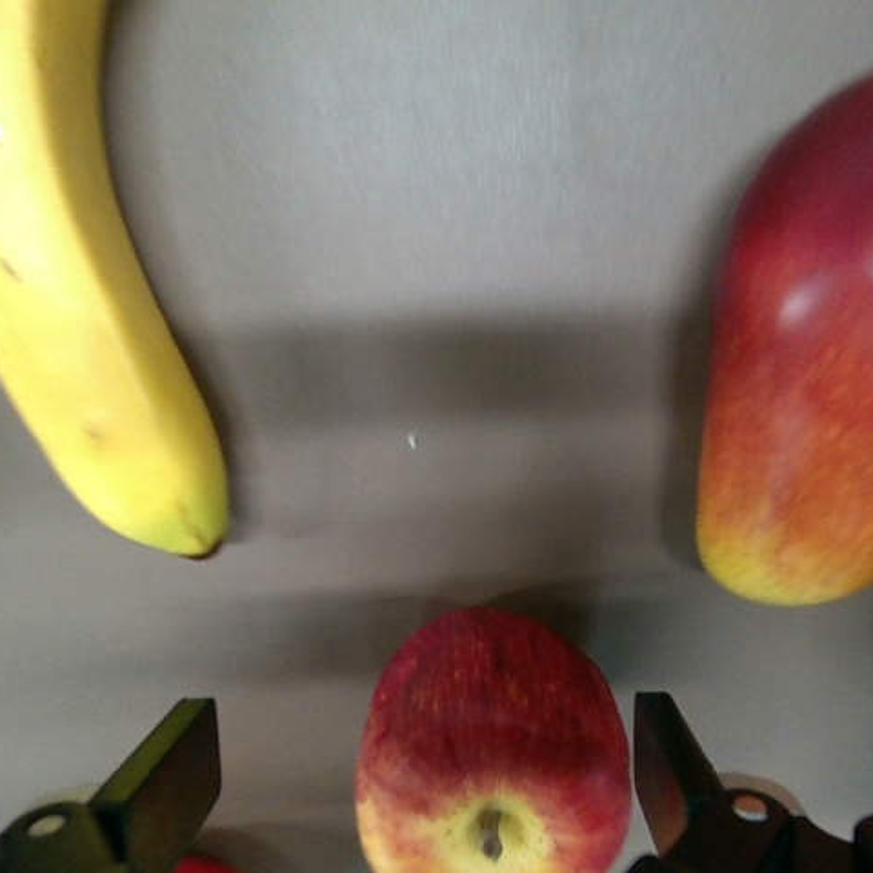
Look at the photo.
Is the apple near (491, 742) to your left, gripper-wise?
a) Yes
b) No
b
